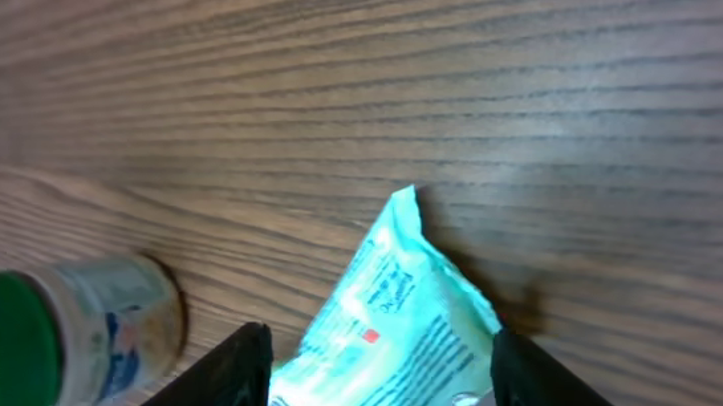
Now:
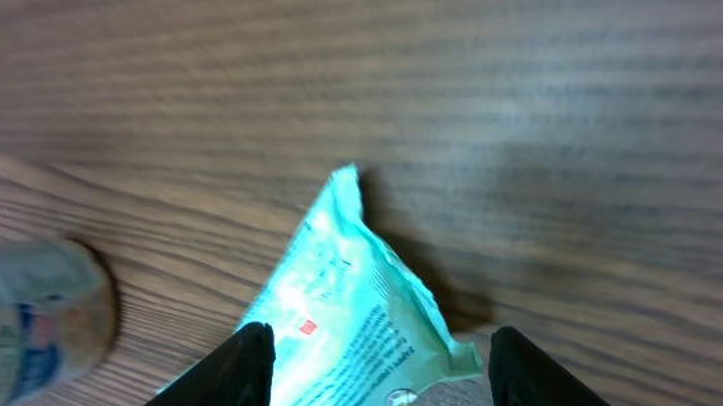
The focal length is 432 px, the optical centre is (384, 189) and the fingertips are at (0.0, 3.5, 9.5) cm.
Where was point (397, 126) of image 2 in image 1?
[448, 148]
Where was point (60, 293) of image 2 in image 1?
[139, 304]
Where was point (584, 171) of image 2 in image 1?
[630, 188]
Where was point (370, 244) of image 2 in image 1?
[430, 258]
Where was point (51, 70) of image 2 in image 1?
[126, 101]
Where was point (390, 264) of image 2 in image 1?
[449, 277]
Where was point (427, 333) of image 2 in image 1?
[486, 341]
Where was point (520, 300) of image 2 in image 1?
[571, 311]
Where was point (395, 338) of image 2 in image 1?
[456, 345]
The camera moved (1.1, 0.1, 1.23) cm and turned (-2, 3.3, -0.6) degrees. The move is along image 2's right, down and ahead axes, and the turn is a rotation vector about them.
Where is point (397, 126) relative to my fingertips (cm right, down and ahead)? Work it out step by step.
Same point in image 1: (448, 148)
Lens distortion: small
Corrected for the turn = (448, 148) rotated by (2, -3.3, 0.6) degrees = (423, 134)
Disparity in x = 423 - 397 = 26 px
Pixels from centre = 423 - 384 = 39 px
Depth = (focal length * move right - pixels from centre * move ahead) / disparity = (432 * 1.1 - 39 * 1.23) / 26 = (475.2 - 47.97) / 26 = 427.23 / 26 = 16.4 cm
Right of the camera = (x - centre x) * depth / focal length = (397 - 384) * 16.4 / 432 = 0.5 cm
Down from the camera = (y - centre y) * depth / focal length = (126 - 189) * 16.4 / 432 = -2.4 cm
Offset = (right, down, depth) - fingertips = (0.5, -2.4, 16.4) - (0.0, 3.5, 9.5) = (0.5, -5.9, 6.9) cm
Between the fingers? no
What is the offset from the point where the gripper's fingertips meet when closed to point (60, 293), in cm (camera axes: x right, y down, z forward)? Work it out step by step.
Same point in image 1: (139, 304)
Lens distortion: small
Corrected for the turn = (139, 304) rotated by (2, -3.3, 0.6) degrees = (106, 289)
Disparity in x = 106 - 60 = 46 px
Pixels from centre = 106 - 384 = -278 px
Depth = (focal length * move right - pixels from centre * move ahead) / disparity = (432 * 1.1 - (-278) * 1.23) / 46 = (475.2 - (-341.94)) / 46 = 817.14 / 46 = 17.8 cm
Right of the camera: about -13.6 cm
Down from the camera: about 4.4 cm
Offset = (right, down, depth) - fingertips = (-13.6, 4.4, 17.8) - (0.0, 3.5, 9.5) = (-13.6, 0.9, 8.3) cm
Between the fingers? no
